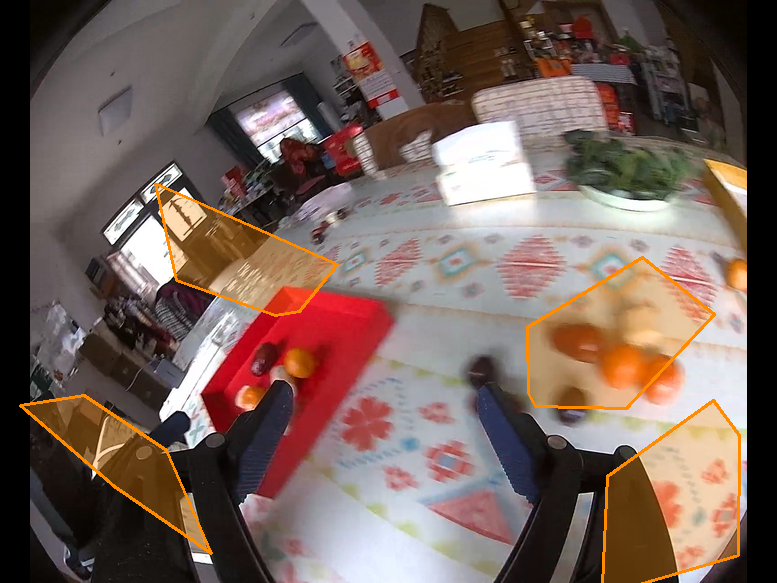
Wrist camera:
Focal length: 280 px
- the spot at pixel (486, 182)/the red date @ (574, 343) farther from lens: the spot at pixel (486, 182)
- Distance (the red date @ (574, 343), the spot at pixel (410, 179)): 555 millimeters
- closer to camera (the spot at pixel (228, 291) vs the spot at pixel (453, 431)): the spot at pixel (453, 431)
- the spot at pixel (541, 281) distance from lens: 236 millimeters
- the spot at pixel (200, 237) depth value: 4050 millimeters
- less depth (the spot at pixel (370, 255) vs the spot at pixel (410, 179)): the spot at pixel (370, 255)
